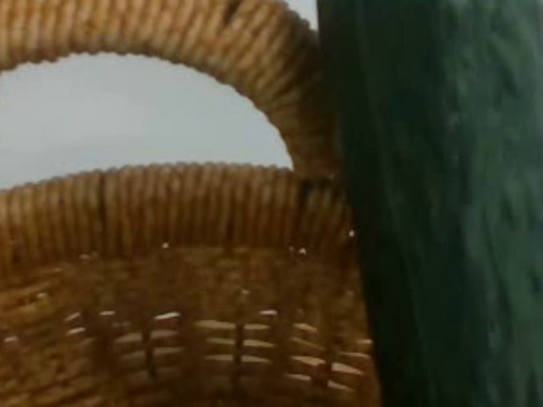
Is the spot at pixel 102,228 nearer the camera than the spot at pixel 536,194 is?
no
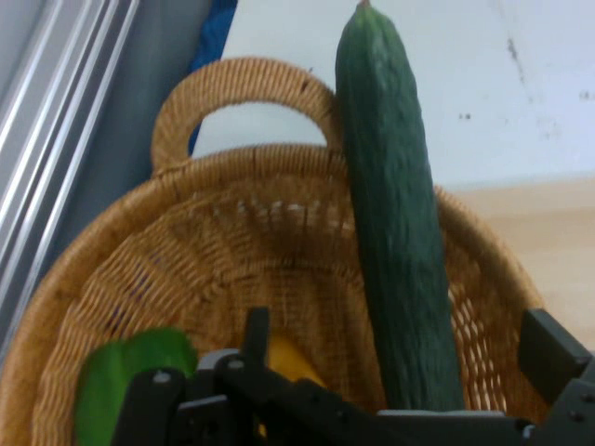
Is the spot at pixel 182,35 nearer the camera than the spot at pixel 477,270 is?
no
